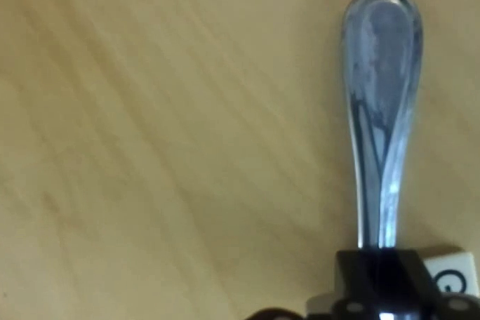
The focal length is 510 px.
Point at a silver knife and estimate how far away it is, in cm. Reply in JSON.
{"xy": [383, 58], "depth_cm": 14.9}
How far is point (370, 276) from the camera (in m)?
0.150
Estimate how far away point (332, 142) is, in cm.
16.9
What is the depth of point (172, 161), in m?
0.174
